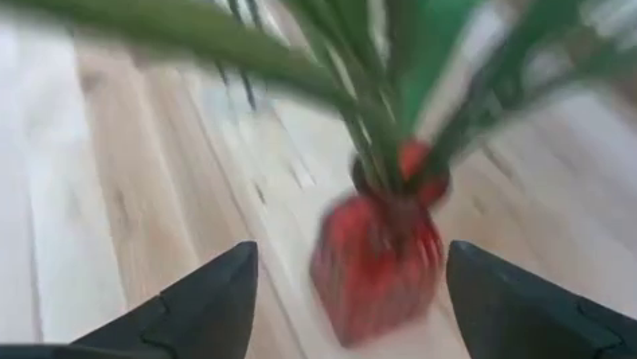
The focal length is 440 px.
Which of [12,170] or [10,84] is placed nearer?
[12,170]

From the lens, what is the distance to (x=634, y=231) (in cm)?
27.5

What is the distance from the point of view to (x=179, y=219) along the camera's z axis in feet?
0.886

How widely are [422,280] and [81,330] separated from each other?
17.9 cm

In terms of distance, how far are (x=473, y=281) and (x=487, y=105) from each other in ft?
0.214

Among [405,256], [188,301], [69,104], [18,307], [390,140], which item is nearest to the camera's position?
[188,301]

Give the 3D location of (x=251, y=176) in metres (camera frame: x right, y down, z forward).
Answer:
(-0.045, -0.002, 0.292)

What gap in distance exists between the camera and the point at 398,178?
0.154 meters

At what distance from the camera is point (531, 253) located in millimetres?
264

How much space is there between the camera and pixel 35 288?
240mm

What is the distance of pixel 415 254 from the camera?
18.5cm

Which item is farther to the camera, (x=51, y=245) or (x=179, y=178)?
(x=179, y=178)

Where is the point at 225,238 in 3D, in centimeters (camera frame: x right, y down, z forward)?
(-5.7, 3.6, 26.3)

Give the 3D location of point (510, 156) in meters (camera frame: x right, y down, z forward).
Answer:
(0.135, -0.016, 0.310)

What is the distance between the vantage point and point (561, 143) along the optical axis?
0.320 meters

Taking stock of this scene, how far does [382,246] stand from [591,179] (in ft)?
0.658

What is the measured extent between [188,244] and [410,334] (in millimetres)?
137

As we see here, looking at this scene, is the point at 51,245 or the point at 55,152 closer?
the point at 51,245

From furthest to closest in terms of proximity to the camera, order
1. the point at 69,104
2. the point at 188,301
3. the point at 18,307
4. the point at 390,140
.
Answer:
the point at 69,104
the point at 18,307
the point at 390,140
the point at 188,301

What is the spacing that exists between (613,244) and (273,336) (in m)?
0.214

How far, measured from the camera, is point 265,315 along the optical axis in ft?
0.775

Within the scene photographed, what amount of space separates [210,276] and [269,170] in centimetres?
21.5

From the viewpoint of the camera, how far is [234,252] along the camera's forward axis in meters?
0.098
